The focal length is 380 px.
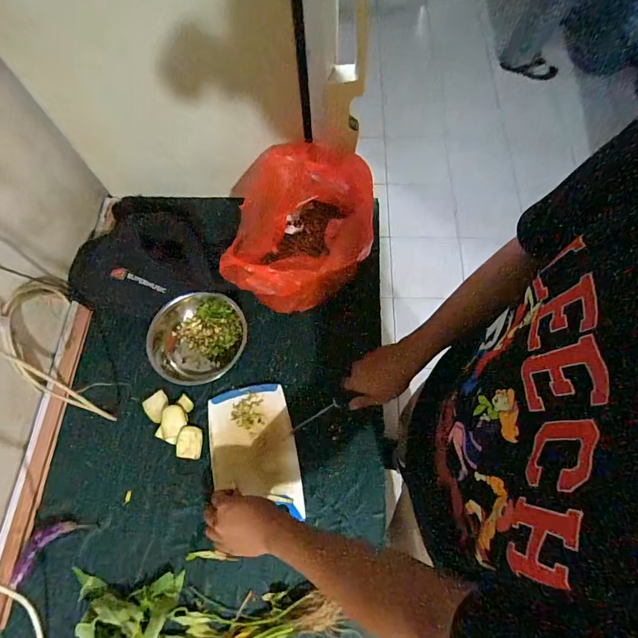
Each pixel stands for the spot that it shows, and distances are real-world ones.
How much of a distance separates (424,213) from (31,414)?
137.1 centimetres

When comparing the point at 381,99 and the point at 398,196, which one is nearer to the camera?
the point at 381,99

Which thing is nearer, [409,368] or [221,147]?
[409,368]

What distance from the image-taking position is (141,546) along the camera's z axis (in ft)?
2.05

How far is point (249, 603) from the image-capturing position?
598mm

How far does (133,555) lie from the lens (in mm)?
621

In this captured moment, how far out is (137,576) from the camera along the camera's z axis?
60.5 cm

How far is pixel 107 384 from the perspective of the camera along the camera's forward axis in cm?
71.4

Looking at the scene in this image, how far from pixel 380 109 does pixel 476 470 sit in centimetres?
91.8

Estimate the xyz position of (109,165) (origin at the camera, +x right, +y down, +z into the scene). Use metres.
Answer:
(-0.456, -0.335, 0.837)

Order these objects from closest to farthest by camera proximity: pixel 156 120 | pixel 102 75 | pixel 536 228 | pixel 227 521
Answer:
pixel 536 228, pixel 227 521, pixel 102 75, pixel 156 120

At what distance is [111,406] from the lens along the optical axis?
706 mm

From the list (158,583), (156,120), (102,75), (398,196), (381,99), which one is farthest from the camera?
(398,196)

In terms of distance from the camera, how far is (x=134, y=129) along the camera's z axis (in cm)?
77.4

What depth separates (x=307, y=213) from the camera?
30.49 inches

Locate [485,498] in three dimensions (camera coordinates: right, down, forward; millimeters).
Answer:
(145, 157, 336)

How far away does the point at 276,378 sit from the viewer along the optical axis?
0.73 meters

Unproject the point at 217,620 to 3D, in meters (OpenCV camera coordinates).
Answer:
(-0.155, 0.460, 0.586)

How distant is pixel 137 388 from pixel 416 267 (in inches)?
47.27

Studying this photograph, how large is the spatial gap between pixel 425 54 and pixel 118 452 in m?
1.00

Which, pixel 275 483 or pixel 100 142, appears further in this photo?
pixel 100 142

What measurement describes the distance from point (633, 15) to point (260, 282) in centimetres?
74.9

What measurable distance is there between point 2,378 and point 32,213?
35.5 centimetres
